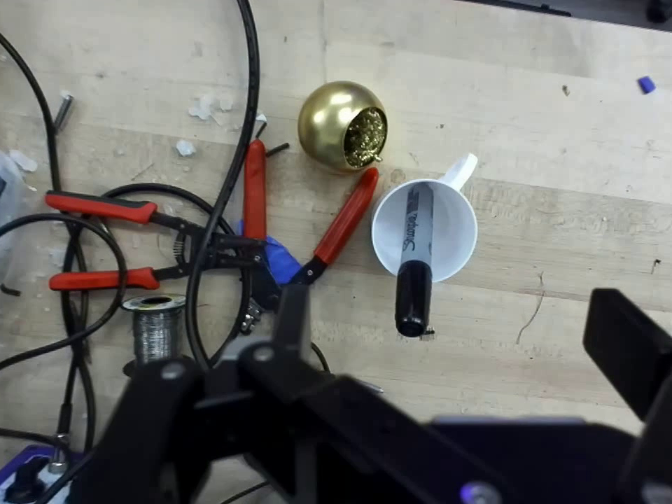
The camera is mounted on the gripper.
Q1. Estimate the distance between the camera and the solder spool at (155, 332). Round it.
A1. Approximately 41 centimeters.

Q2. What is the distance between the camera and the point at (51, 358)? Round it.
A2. Approximately 45 centimeters.

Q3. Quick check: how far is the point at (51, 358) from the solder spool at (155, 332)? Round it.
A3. Approximately 11 centimeters.

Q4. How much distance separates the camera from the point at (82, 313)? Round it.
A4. Approximately 43 centimeters.

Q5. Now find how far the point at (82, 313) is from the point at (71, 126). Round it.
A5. Approximately 15 centimeters.

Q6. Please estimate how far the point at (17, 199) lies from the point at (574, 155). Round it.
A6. Approximately 46 centimeters.

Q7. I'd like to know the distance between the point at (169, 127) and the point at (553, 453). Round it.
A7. Approximately 40 centimeters.

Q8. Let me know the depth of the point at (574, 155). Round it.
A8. Approximately 42 centimeters.

